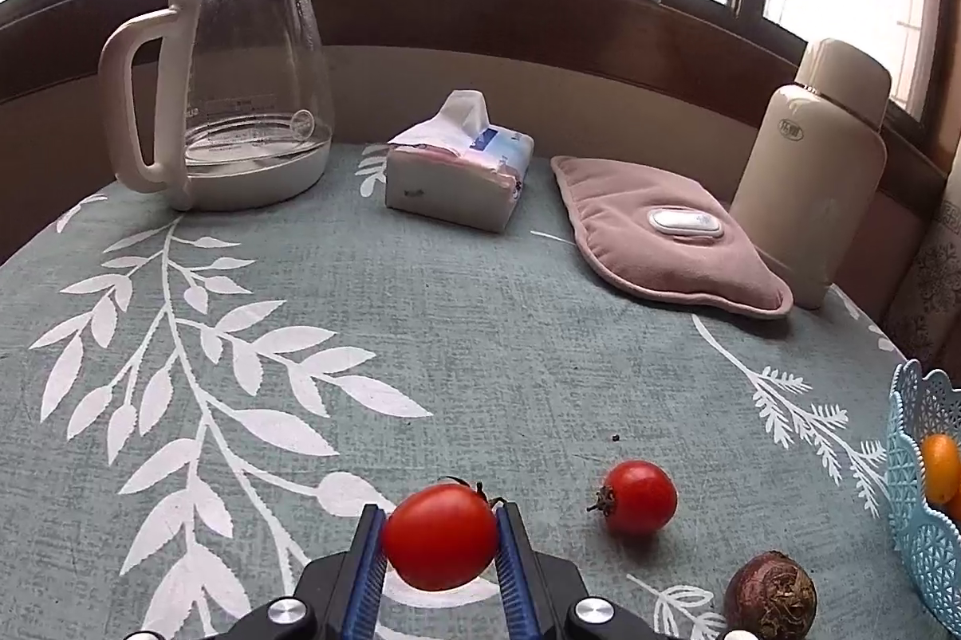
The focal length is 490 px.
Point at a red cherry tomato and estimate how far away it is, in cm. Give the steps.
Pixel: (443, 534)
Opposite edges: (388, 561), (493, 514)
Span in pixels = sqrt((493 - 388)^2 + (561 - 514)^2) = 115 px
Actual span ≈ 2.6 cm
Distance from the camera = focal length * actual span / span in pixels = 490 * 2.6 / 115 = 11.1 cm
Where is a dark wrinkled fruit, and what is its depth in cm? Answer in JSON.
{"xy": [770, 598], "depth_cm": 13.3}
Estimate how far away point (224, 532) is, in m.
0.15
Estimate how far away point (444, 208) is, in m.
0.33
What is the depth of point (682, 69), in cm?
44.5
